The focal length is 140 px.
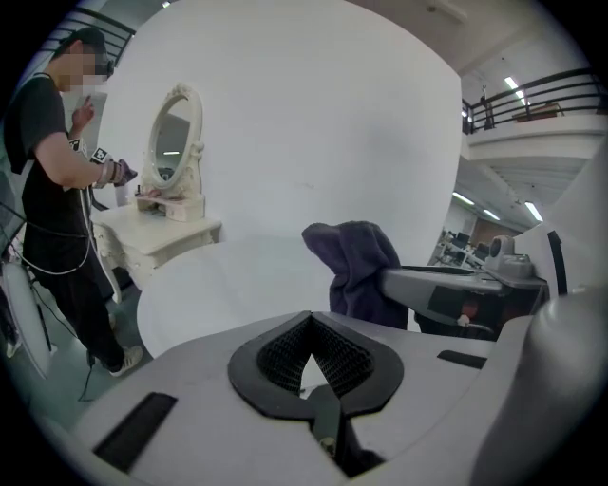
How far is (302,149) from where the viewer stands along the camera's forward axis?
23.20 inches

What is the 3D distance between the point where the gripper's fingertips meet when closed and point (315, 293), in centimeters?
26.9

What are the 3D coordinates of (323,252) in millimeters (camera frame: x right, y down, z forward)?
(17, 10, 144)

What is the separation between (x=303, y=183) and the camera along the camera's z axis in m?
0.642

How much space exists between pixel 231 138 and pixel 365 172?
2.250 feet

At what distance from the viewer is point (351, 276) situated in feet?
0.462

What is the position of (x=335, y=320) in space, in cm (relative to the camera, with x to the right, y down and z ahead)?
(2.0, 5.4, 9.2)

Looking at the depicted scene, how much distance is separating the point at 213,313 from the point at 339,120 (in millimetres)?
823

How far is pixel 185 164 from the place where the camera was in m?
0.594

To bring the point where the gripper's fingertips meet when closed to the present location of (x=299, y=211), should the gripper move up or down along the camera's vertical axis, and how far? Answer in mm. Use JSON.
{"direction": "up", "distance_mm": 208}

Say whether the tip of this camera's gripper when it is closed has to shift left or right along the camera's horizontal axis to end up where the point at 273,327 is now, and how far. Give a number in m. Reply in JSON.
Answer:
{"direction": "left", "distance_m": 0.029}

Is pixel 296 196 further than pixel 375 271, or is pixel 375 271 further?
pixel 296 196

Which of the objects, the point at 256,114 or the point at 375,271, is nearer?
the point at 375,271

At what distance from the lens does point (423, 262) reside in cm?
71.2

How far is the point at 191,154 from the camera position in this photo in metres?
0.579

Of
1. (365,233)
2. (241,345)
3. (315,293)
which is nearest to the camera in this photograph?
(241,345)

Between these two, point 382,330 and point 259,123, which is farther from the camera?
point 259,123

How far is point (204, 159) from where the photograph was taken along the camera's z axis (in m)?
0.629

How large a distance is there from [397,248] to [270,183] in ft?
2.414

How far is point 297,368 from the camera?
3.21 inches

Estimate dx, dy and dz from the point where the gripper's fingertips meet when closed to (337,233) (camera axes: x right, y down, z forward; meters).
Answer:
(0.023, -0.063, 0.031)

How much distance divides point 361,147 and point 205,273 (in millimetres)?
767

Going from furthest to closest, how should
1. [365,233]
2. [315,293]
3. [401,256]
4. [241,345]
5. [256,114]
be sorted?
[401,256], [256,114], [315,293], [365,233], [241,345]

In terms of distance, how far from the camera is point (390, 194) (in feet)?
2.027

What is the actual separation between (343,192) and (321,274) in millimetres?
404

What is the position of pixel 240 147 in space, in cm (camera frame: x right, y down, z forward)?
(-32.9, -47.6, 60.2)

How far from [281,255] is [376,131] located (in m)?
0.698
